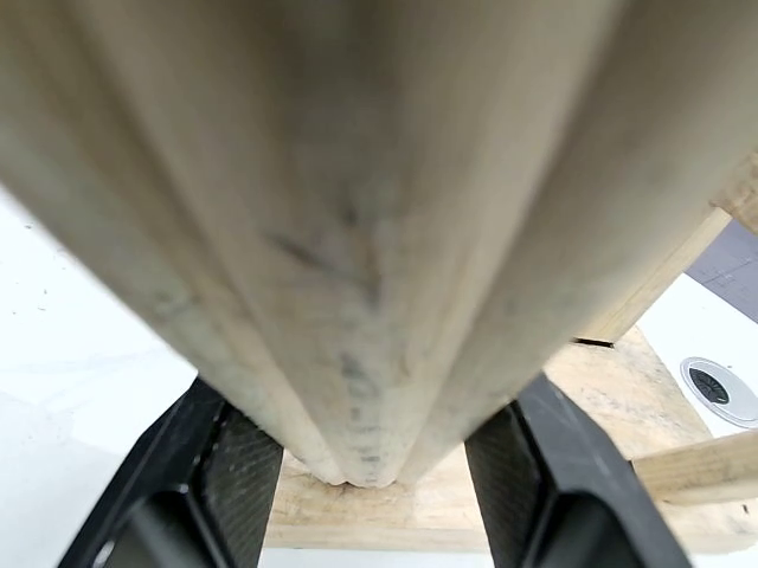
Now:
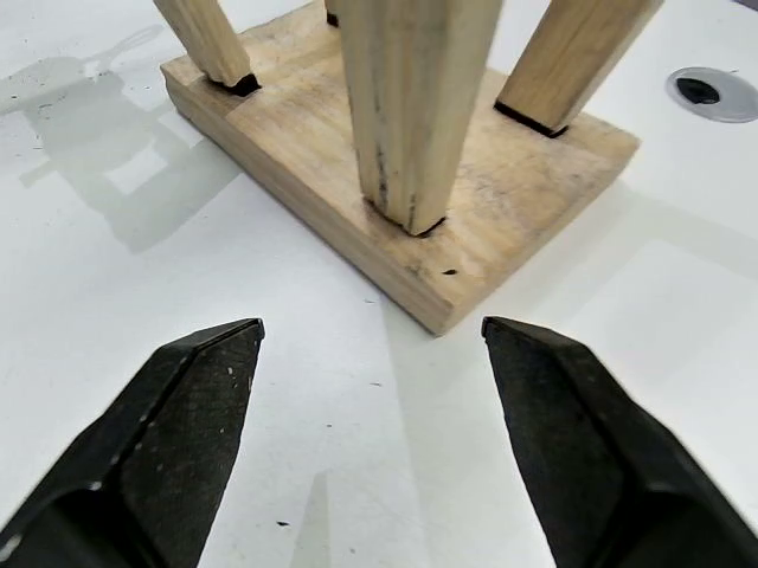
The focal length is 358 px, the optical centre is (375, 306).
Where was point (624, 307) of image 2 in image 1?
out of view
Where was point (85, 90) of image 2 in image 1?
hidden
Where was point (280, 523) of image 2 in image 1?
out of view
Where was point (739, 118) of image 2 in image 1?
[749, 425]
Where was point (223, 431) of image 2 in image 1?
on the gripper
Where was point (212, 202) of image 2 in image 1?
hidden
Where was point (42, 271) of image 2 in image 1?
out of view
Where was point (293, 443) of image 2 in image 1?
out of view
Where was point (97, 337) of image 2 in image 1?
out of view
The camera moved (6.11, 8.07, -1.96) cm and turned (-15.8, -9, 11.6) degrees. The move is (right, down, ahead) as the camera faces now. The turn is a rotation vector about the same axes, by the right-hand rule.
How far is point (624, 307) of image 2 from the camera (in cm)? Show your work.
Same point in image 1: out of view, so can't triangulate
Estimated depth ≈ 15.9 cm
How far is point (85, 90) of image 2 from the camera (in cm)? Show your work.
Same point in image 1: hidden, so can't triangulate
Estimated depth ≈ 25.7 cm
